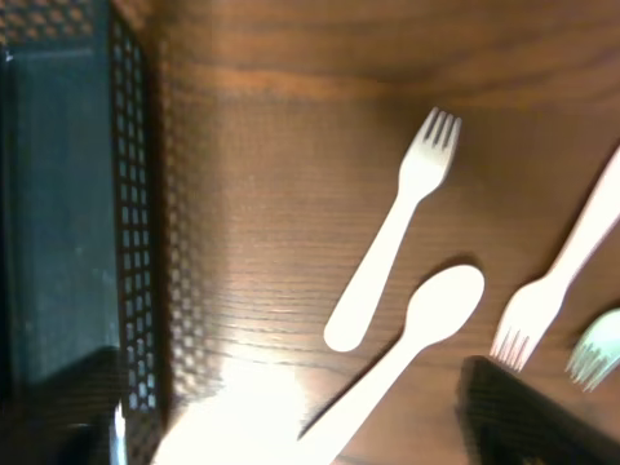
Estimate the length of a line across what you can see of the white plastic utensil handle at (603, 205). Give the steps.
True size ≈ 2.1 cm
Endpoints: (589, 197), (619, 216)
Size in the image = √((619 - 589)² + (216 - 197)²) = 36 px
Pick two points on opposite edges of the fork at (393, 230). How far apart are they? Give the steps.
True size ≈ 16.4 cm
Endpoints: (338, 350), (448, 114)
Size in the image = √((448 - 338)² + (350 - 114)²) = 260 px
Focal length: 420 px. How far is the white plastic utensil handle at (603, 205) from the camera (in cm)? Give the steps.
Depth = focal length · true size / size in the image = 420 · 2.1 / 36 = 24.5 cm
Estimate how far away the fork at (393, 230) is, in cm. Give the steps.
Depth = focal length · true size / size in the image = 420 · 16.4 / 260 = 26.5 cm
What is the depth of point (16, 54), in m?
0.27
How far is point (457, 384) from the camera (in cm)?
26.1
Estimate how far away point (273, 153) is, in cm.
26.9
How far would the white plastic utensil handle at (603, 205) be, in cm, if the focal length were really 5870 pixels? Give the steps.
Depth = focal length · true size / size in the image = 5870 · 2.1 / 36 = 342.4 cm
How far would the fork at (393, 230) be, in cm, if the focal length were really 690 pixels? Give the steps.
Depth = focal length · true size / size in the image = 690 · 16.4 / 260 = 43.5 cm
